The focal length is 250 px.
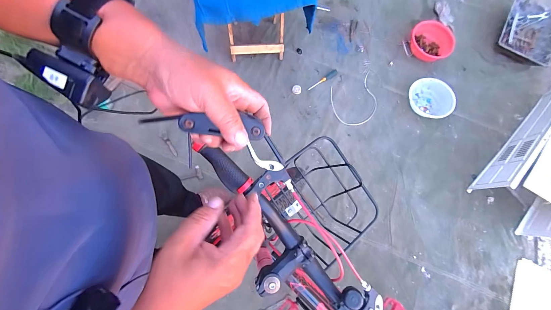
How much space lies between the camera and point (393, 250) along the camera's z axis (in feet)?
3.896

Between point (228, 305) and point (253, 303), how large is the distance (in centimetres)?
10.5

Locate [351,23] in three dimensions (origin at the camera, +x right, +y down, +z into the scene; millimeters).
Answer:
(477, -821, 1546)

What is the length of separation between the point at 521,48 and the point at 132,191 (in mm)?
2046

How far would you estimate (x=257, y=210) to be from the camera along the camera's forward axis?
0.270 m

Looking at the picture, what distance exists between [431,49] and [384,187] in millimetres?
866

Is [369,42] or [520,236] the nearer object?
[520,236]

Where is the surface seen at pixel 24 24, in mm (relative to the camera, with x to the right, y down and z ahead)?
(-235, -121, 231)

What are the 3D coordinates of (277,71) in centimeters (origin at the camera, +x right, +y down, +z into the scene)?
(1.3, -50.2, 149.0)

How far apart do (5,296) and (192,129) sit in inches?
7.12

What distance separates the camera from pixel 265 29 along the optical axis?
62.07 inches

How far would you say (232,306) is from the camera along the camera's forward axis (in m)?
1.055

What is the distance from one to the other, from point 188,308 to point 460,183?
1474 mm

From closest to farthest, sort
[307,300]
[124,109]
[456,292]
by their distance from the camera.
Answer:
[307,300] < [456,292] < [124,109]

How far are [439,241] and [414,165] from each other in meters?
0.384

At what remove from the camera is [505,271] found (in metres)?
1.160

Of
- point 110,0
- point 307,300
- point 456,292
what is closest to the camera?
point 110,0

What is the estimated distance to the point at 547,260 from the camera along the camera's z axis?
117.3 centimetres

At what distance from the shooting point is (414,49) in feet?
4.762

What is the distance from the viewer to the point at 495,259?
117.0cm

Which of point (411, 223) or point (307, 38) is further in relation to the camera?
point (307, 38)

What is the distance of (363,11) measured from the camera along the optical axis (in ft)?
5.103

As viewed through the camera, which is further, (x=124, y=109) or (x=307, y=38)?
(x=307, y=38)
